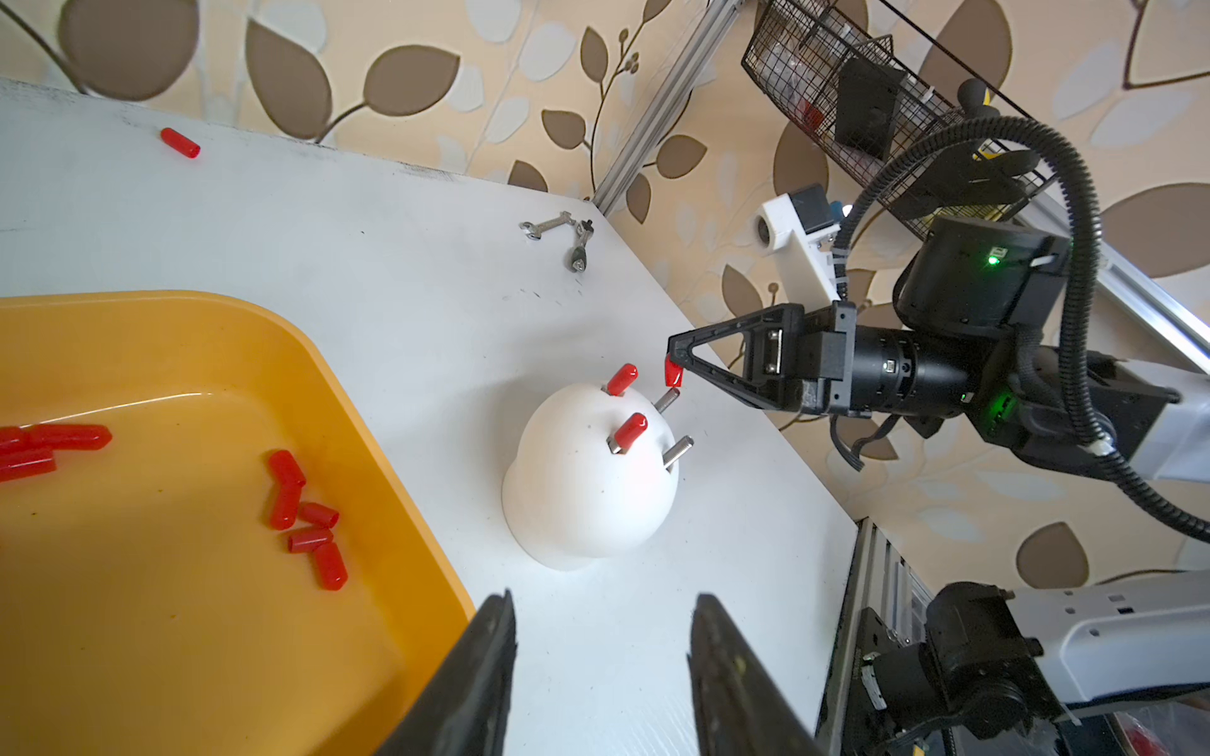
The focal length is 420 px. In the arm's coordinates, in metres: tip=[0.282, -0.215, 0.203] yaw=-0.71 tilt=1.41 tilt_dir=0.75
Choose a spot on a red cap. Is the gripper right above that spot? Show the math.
Red cap: pixel (628, 373)
Where the gripper would land: below the picture
Gap right in the picture ≈ 0.053 m
Gap up in the picture ≈ 0.173 m
Picture right, in the arm's axes = (cos(yaw), sin(yaw)) = (cos(-0.71), sin(-0.71)) = (0.758, -0.652)
Picture up, in the arm's axes = (-sin(yaw), cos(yaw)) = (0.652, 0.758)
Move = gap right × picture right + gap up × picture up = 0.053 × (0.758, -0.652) + 0.173 × (0.652, 0.758) = (0.153, 0.097) m
Target = tip + move = (0.282, -0.215) + (0.153, 0.097) = (0.435, -0.118) m
Length of the move = √(0.153² + 0.097²) = 0.181 m
Lined up (within 0.02 m)? 0.181 ≥ 0.02, so no
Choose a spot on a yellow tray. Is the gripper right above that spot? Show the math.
Yellow tray: pixel (178, 641)
Where the gripper would land: below the picture
Gap right in the picture ≈ -0.099 m
Gap up in the picture ≈ 0.034 m
Picture right, in the arm's axes = (cos(yaw), sin(yaw)) = (cos(-0.71), sin(-0.71)) = (0.758, -0.652)
Picture up, in the arm's axes = (-sin(yaw), cos(yaw)) = (0.652, 0.758)
Move = gap right × picture right + gap up × picture up = -0.099 × (0.758, -0.652) + 0.034 × (0.652, 0.758) = (-0.053, 0.090) m
Target = tip + move = (0.282, -0.215) + (-0.053, 0.090) = (0.229, -0.125) m
Length of the move = √((-0.053)² + 0.090²) = 0.104 m
Lined up (within 0.02 m)? 0.104 ≥ 0.02, so no
